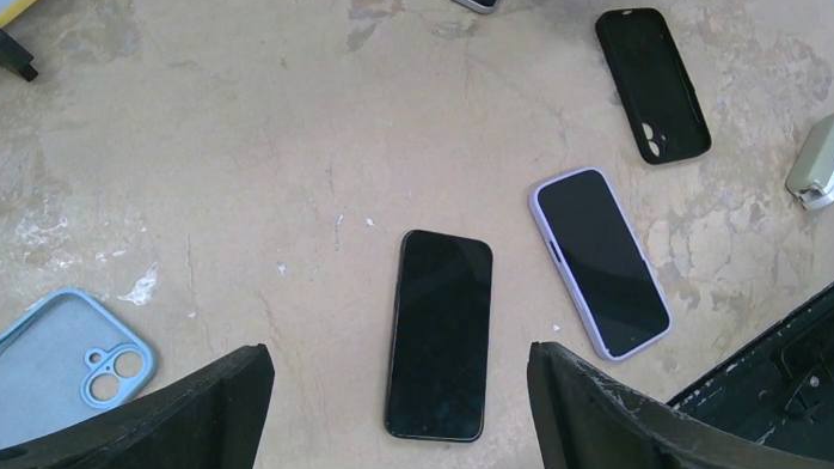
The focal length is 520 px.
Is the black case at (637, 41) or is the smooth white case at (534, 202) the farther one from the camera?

black case

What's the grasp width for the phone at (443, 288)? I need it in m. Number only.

0.07

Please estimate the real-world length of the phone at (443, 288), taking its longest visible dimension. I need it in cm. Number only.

14

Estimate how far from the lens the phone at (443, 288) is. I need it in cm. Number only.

37

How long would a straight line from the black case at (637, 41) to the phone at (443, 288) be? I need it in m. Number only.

0.31

